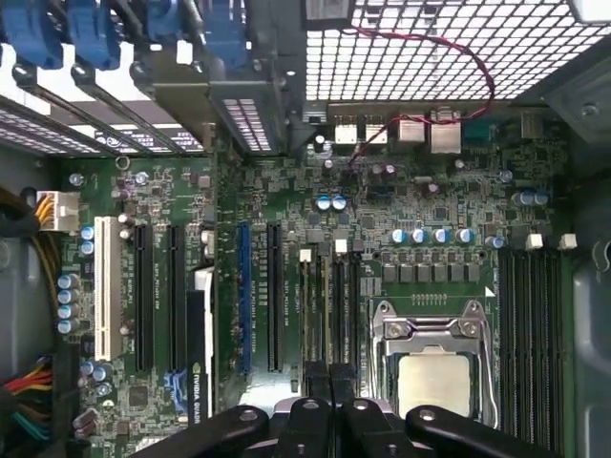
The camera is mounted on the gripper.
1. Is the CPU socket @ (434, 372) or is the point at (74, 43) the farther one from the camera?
CPU socket @ (434, 372)
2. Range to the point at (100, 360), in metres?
0.234
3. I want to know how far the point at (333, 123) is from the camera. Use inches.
8.9
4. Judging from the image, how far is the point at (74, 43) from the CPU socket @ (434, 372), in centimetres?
23.5
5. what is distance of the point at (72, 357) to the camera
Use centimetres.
22.6
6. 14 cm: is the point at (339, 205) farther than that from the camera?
Yes.
